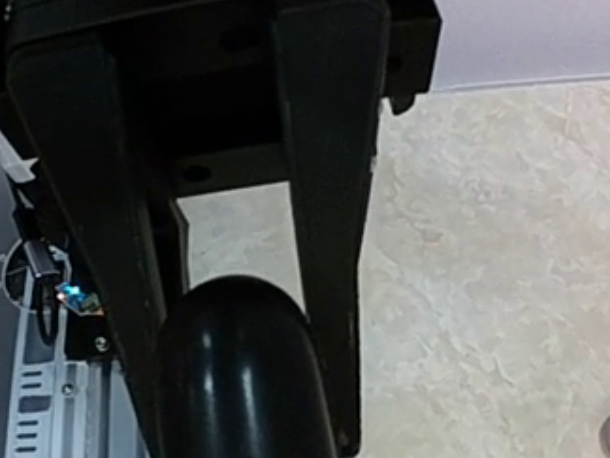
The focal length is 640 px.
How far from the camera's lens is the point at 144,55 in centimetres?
11.4

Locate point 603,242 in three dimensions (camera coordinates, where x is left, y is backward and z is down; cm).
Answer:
(-27.0, -53.9, 1.2)

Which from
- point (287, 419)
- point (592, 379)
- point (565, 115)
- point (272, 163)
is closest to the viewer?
point (287, 419)

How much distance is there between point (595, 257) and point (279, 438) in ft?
1.705

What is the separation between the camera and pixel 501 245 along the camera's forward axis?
0.543m

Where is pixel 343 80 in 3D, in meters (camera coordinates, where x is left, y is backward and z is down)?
(-0.007, -0.105, -0.025)

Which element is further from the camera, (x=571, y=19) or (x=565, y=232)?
(x=571, y=19)

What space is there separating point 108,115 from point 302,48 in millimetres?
34

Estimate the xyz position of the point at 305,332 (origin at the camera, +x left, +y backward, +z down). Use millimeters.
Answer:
(0, -88, 14)

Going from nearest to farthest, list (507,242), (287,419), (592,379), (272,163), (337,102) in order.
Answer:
(287,419), (337,102), (272,163), (592,379), (507,242)

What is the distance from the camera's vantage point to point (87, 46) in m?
0.103

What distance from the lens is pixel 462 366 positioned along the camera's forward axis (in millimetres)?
479

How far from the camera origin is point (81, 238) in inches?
4.06

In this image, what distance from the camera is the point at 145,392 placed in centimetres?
10.3

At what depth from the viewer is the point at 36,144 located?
103 mm

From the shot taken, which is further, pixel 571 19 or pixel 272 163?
pixel 571 19

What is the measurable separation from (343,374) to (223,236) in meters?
0.465

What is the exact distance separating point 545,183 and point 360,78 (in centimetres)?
52.4

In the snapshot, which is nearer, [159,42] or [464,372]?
[159,42]

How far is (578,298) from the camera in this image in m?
0.507

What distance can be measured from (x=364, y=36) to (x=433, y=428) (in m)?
0.396

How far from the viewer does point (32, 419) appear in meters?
0.464
